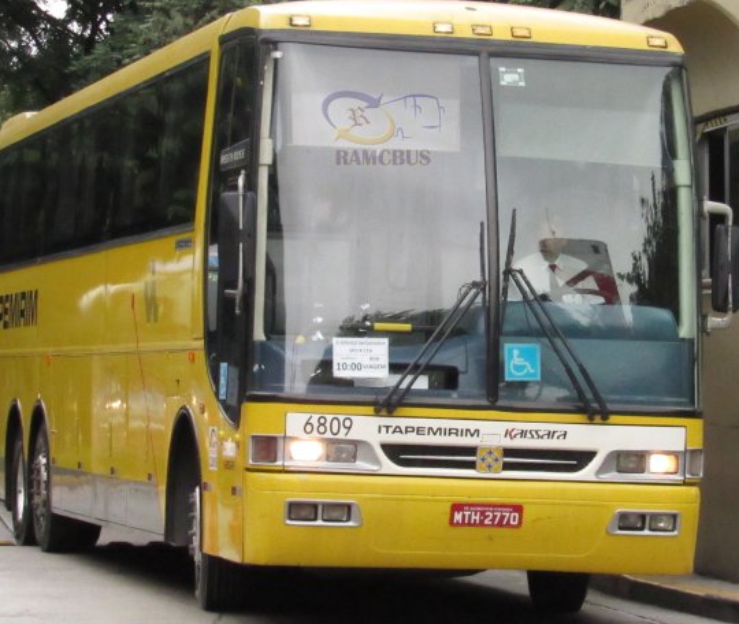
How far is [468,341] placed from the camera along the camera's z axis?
1025cm

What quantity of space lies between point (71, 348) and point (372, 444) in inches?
224

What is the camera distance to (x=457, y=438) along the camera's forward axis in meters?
10.1

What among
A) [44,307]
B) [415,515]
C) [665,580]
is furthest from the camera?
[44,307]

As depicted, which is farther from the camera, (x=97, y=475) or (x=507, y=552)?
(x=97, y=475)

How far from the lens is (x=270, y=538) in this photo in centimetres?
1001

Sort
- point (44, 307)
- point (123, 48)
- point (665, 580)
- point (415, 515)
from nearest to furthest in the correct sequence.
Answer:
point (415, 515)
point (665, 580)
point (44, 307)
point (123, 48)

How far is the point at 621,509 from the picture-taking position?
10266 millimetres

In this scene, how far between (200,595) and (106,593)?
1604mm

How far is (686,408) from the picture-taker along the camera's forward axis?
34.5ft

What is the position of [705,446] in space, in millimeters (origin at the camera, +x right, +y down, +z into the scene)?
(2451, 984, 14360)

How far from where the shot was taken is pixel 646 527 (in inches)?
407

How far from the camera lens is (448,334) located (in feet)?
33.4

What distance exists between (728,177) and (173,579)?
4959mm

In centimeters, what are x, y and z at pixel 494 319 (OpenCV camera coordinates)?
(65, 4, 1028)

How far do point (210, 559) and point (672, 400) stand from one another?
109 inches

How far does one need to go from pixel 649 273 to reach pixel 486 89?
4.35ft

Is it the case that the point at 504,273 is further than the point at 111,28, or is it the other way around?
the point at 111,28

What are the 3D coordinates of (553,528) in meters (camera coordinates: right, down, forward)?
(0.95, 1.12, 10.19)

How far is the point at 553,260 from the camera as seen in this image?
10452 millimetres

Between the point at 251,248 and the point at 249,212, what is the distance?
184 mm

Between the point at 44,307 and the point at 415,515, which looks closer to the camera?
the point at 415,515

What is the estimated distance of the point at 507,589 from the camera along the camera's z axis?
46.0ft
